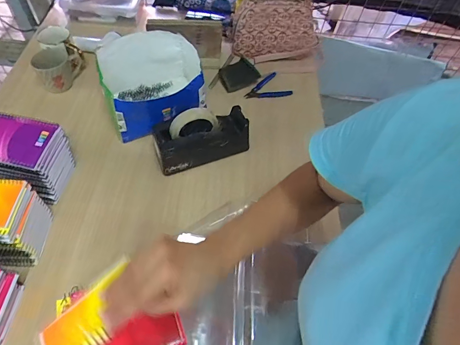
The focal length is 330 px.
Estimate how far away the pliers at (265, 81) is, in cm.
86.8
